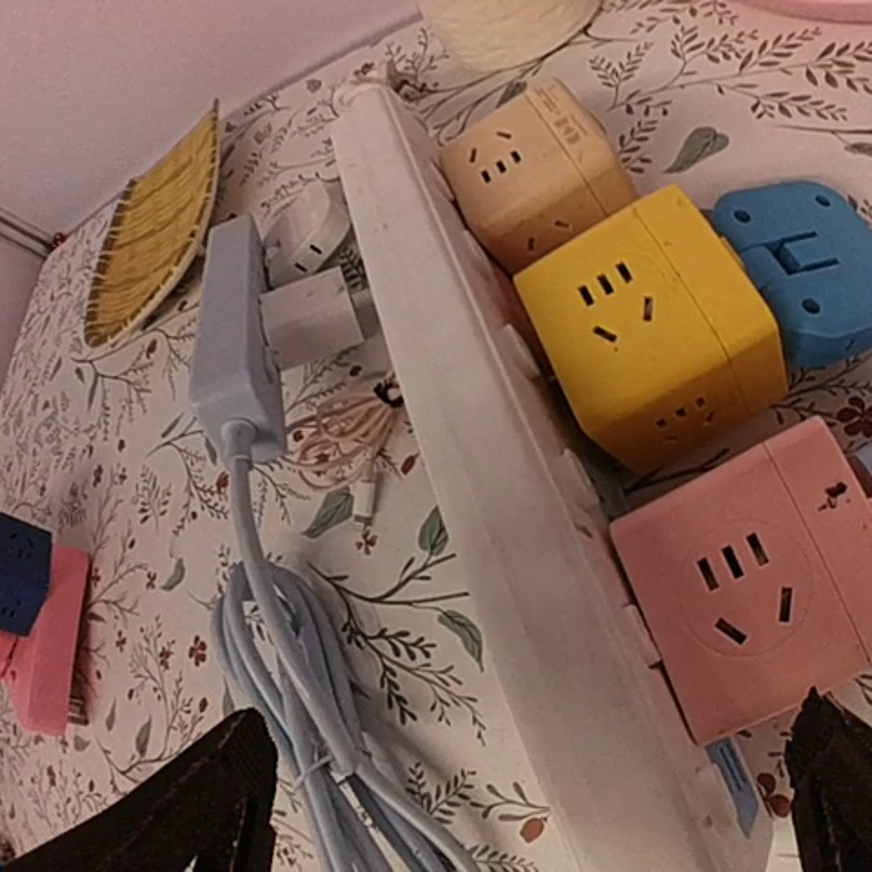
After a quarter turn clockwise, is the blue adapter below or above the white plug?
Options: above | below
below
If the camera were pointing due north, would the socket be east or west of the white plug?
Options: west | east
east
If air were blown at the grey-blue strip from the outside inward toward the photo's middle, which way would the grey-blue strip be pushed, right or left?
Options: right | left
right
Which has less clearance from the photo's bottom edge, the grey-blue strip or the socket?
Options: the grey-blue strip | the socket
the socket
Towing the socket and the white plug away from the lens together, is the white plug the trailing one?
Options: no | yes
no
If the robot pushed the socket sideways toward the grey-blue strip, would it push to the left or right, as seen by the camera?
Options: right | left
left
